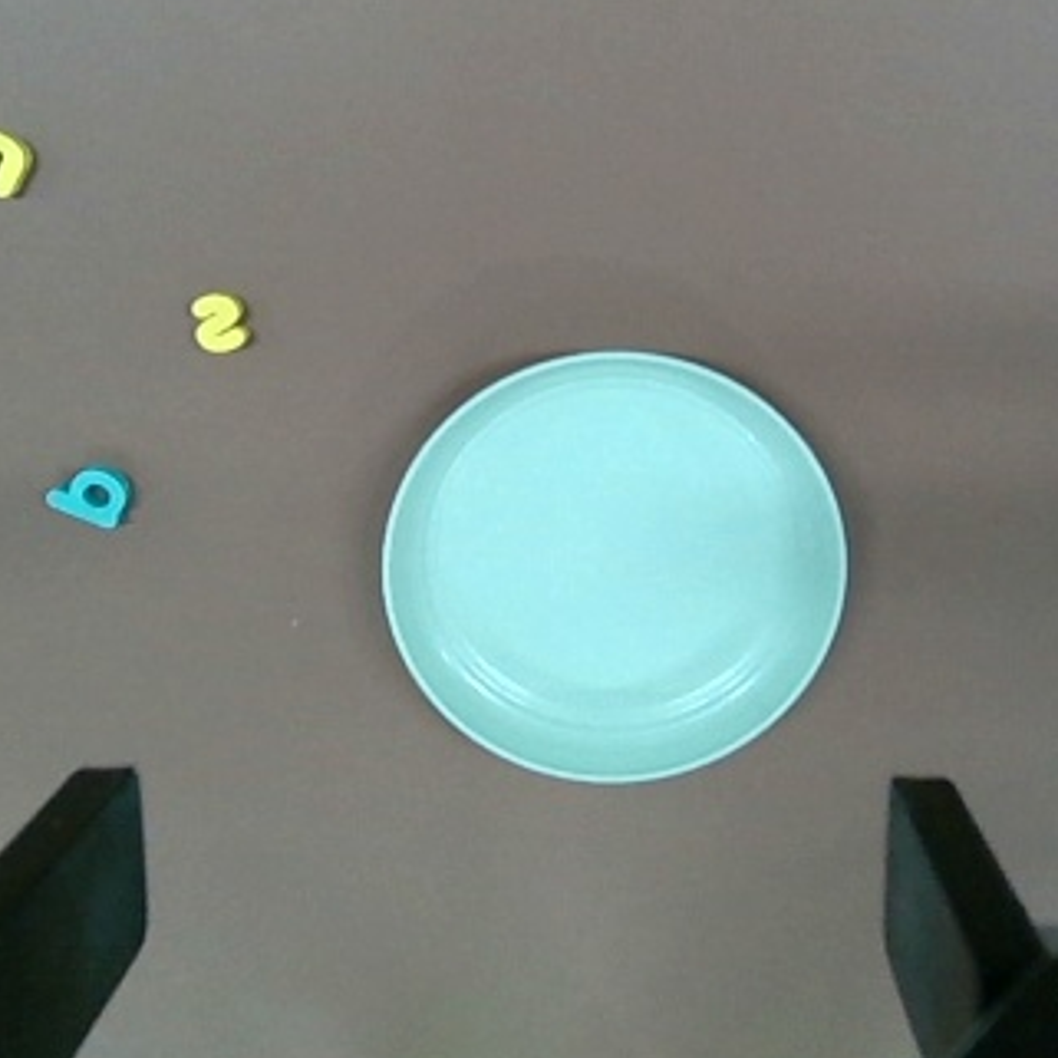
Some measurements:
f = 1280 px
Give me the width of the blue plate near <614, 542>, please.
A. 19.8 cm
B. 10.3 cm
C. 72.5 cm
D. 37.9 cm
A. 19.8 cm
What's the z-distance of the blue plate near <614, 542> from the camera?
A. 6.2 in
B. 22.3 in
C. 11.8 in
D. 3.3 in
B. 22.3 in
